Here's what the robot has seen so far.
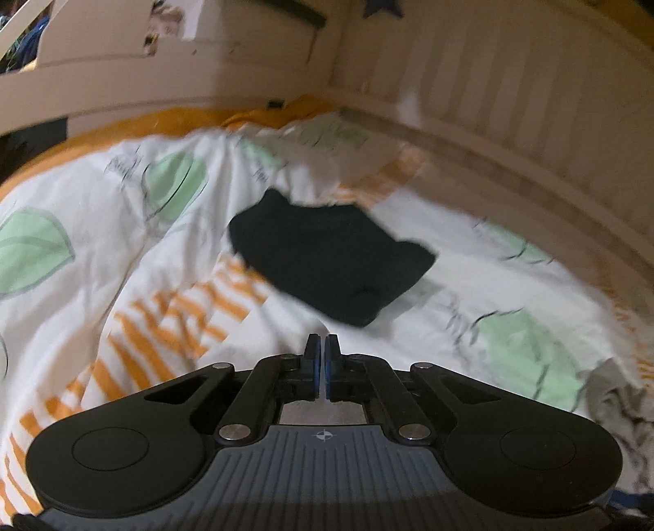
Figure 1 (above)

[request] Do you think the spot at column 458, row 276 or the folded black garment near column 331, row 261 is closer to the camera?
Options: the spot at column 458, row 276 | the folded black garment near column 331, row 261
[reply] the folded black garment near column 331, row 261
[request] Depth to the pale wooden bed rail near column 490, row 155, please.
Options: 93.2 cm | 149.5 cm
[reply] 93.2 cm
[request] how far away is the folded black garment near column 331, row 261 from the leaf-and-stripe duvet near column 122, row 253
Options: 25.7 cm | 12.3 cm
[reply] 25.7 cm
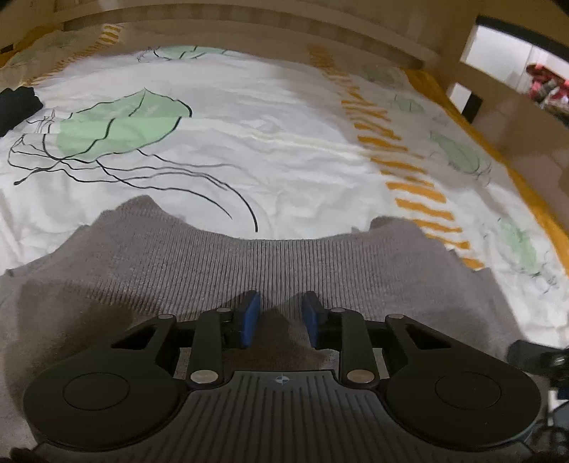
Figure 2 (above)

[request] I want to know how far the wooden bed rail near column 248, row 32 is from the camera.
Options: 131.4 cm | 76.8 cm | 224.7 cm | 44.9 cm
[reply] 76.8 cm
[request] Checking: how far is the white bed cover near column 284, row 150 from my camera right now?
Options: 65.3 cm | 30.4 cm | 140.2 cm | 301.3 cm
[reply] 30.4 cm
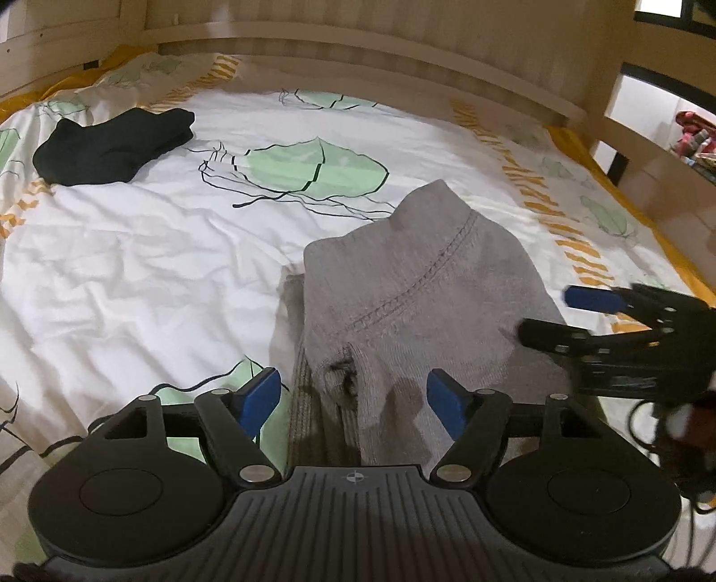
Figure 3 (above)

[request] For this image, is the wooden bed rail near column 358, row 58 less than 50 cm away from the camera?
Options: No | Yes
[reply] No
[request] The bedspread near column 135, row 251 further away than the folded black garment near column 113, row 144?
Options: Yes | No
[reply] No
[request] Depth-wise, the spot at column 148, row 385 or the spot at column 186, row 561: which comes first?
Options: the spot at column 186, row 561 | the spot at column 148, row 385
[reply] the spot at column 186, row 561
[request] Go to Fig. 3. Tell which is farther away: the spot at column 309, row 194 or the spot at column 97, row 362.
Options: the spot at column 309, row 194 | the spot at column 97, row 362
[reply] the spot at column 309, row 194
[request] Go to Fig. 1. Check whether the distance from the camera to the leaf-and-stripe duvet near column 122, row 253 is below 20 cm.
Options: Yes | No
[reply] No
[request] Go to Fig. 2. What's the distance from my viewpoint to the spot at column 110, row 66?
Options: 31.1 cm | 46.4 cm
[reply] 46.4 cm
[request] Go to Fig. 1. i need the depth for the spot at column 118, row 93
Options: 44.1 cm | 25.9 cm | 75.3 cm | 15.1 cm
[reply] 44.1 cm
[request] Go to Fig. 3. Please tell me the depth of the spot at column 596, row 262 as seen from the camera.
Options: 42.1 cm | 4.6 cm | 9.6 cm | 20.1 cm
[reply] 42.1 cm
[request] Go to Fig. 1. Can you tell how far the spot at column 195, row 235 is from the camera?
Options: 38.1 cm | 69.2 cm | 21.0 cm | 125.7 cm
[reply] 38.1 cm
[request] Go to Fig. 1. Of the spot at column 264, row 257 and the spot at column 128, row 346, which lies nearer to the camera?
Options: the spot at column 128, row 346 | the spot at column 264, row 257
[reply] the spot at column 128, row 346
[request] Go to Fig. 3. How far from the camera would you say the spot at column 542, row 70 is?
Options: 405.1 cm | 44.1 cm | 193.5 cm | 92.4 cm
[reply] 92.4 cm
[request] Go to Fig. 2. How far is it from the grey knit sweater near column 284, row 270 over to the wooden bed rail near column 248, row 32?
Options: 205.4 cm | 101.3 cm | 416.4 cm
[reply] 101.3 cm
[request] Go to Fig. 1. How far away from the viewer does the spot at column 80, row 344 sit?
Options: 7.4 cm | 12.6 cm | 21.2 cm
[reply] 21.2 cm
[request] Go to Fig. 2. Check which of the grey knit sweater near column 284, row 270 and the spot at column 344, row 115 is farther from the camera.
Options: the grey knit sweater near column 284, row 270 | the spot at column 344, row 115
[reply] the spot at column 344, row 115
